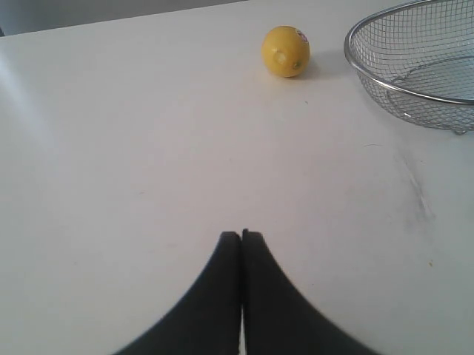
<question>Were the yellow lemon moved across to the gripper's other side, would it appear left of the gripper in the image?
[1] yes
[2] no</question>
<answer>[1]</answer>
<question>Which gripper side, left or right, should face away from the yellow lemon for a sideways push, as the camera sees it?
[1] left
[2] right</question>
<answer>[1]</answer>
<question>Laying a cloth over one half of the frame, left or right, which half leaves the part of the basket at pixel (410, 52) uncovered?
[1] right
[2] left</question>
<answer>[2]</answer>
